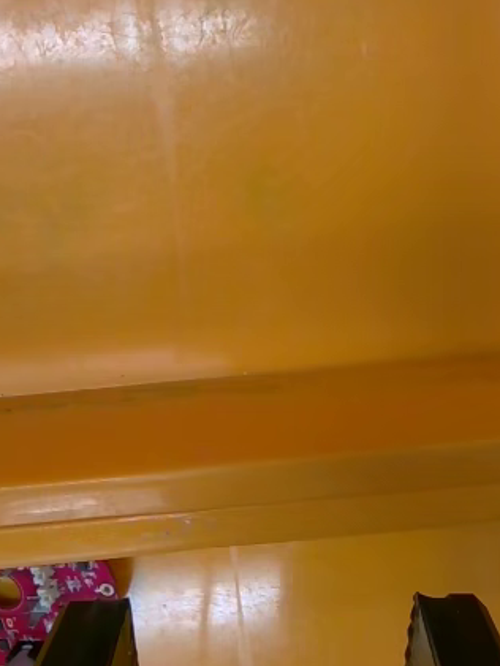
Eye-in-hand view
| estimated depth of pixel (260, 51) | 220mm |
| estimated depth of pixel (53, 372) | 256mm |
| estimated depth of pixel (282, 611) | 288mm |
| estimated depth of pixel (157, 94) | 224mm |
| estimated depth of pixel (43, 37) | 220mm |
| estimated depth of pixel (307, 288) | 244mm |
